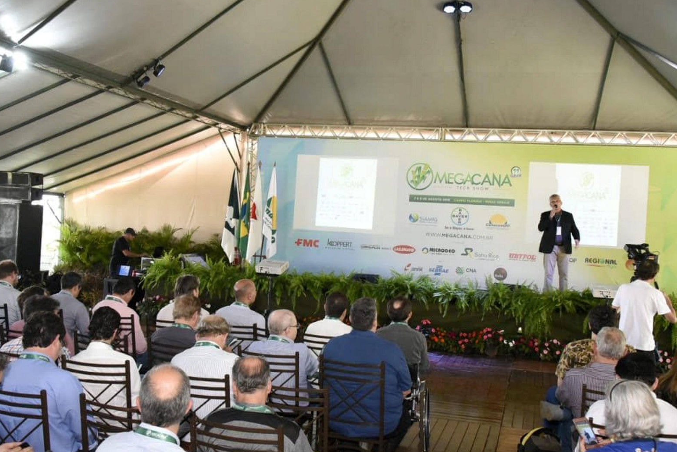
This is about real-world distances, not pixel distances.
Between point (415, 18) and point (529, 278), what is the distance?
4.70 metres

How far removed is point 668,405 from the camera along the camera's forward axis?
10.0 ft

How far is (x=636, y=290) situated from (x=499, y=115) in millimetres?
6220

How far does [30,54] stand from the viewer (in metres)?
7.89

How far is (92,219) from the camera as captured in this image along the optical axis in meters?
14.9

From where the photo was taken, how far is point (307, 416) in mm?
4024

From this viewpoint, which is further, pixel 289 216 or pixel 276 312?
pixel 289 216

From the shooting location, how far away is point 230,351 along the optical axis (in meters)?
4.31

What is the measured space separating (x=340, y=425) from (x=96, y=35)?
19.5 ft

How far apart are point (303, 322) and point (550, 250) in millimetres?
3474

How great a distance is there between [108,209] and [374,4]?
8353mm

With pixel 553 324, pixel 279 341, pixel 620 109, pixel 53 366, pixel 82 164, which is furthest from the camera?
pixel 82 164

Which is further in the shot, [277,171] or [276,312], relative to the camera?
[277,171]

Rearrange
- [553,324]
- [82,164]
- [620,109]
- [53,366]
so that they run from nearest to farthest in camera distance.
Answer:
1. [53,366]
2. [553,324]
3. [620,109]
4. [82,164]

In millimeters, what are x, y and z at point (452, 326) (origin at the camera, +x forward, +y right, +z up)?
(8491, 1425, -1262)

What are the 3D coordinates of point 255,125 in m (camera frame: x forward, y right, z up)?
(12.98, -1.58, 1.91)

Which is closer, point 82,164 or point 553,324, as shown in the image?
point 553,324

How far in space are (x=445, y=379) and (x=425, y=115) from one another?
19.1 feet

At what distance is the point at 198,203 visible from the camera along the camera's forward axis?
1432 centimetres

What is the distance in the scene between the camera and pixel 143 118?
11.7 metres

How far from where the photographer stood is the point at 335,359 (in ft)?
13.2

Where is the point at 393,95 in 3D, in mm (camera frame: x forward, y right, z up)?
(11229, 912, 2152)

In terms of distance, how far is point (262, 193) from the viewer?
1078 centimetres
